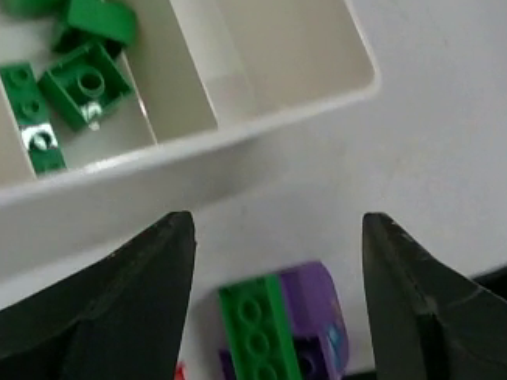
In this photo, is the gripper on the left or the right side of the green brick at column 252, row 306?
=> right
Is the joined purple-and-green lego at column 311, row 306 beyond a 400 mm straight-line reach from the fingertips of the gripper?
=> Nope.
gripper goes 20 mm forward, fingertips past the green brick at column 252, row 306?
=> Nope.
